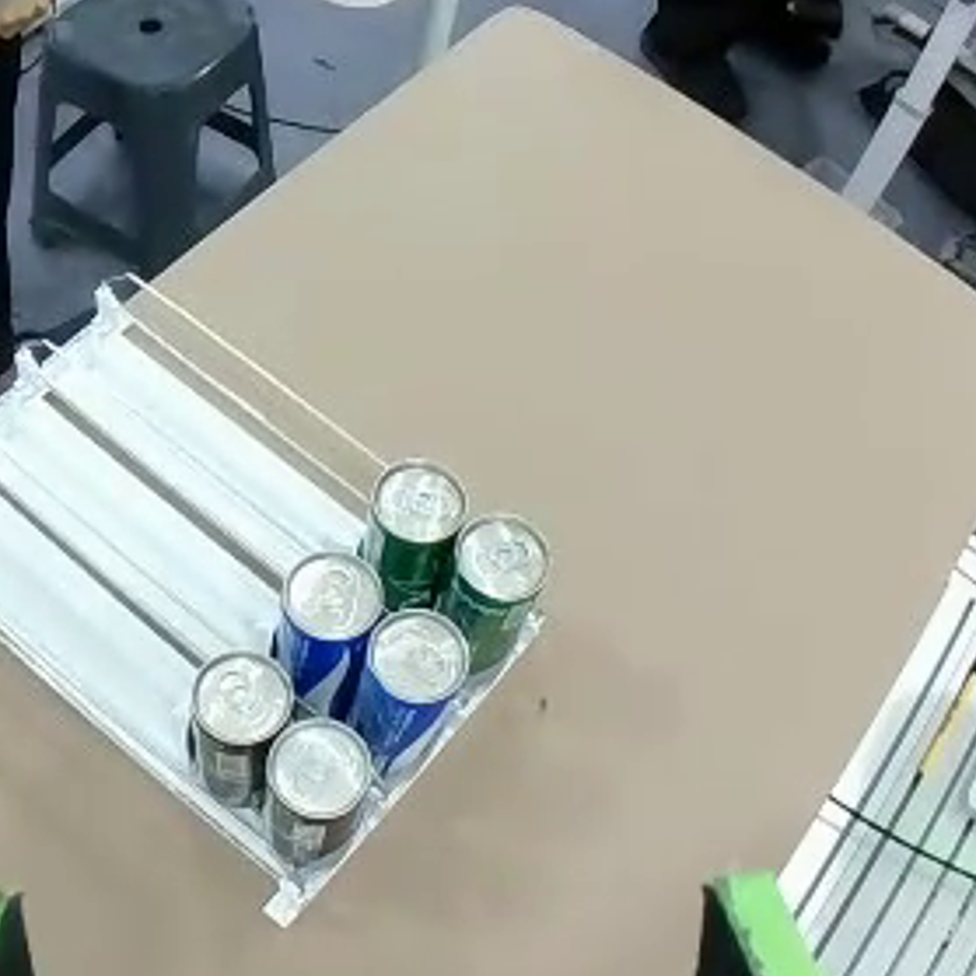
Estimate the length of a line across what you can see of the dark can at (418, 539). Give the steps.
Real size ≈ 4.7 cm
Edge pixels: (369, 527), (454, 548)
Size in the image = √((454 − 369)² + (548 − 527)²) = 88 px
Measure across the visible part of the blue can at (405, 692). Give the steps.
Real size ≈ 4.7 cm
Edge pixels: (366, 670), (445, 715)
Size in the image = √((445 − 366)² + (715 − 670)²) = 91 px
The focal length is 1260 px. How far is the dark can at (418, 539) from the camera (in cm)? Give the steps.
Distance from the camera = focal length × real size ÷ size in the image = 1260 × 4.7 ÷ 88 = 67.3 cm
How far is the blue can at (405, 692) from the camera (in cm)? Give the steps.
Distance from the camera = focal length × real size ÷ size in the image = 1260 × 4.7 ÷ 91 = 65.1 cm
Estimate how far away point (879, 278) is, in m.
1.008
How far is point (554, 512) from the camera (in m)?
0.851
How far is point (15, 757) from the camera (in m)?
0.722
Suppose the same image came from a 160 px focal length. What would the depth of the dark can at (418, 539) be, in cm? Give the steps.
Distance from the camera = focal length × real size ÷ size in the image = 160 × 4.7 ÷ 88 = 8.5 cm
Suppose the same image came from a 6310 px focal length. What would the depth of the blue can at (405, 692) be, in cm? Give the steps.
Distance from the camera = focal length × real size ÷ size in the image = 6310 × 4.7 ÷ 91 = 325.9 cm
